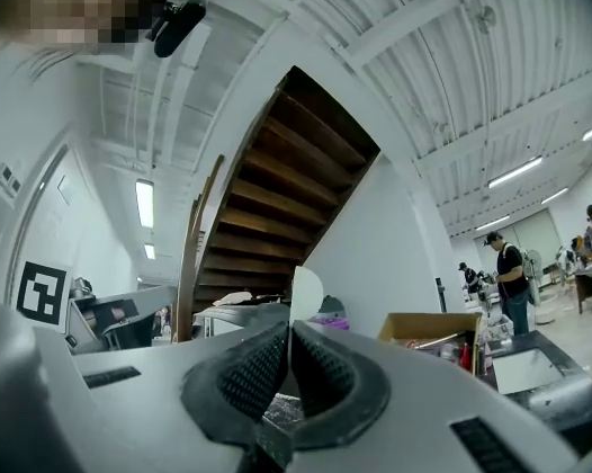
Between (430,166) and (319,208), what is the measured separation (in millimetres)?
1719

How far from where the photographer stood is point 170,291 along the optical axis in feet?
0.654

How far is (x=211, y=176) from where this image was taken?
1515 millimetres

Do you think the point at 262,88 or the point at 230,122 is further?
the point at 230,122

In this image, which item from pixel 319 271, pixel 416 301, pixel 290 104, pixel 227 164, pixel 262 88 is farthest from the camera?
pixel 319 271

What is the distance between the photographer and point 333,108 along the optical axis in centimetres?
126.8

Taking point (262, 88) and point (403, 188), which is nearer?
point (262, 88)

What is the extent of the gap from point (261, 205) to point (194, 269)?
3.484ft

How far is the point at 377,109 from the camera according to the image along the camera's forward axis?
1116 millimetres

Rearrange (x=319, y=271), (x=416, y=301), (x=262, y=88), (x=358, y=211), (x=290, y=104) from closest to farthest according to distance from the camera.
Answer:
(x=262, y=88) → (x=290, y=104) → (x=416, y=301) → (x=358, y=211) → (x=319, y=271)

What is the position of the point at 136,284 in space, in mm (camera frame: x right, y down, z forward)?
(-4608, 1380, 3719)

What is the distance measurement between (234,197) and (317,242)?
116.9cm

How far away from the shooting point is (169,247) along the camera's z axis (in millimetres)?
3710

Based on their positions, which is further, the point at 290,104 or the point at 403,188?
the point at 403,188

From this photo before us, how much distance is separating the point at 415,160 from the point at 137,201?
11.036 feet

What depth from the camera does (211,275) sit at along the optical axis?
5.810 ft

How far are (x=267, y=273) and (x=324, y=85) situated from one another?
196.0 centimetres

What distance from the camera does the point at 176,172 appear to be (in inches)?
68.92

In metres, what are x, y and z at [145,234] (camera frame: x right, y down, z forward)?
(-3.320, -0.047, 3.017)

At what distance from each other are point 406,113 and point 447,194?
2.361 meters

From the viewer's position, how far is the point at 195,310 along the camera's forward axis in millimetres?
1795

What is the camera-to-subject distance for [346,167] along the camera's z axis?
1778 mm

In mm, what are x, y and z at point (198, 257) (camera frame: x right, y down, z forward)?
(-1027, 219, 1636)
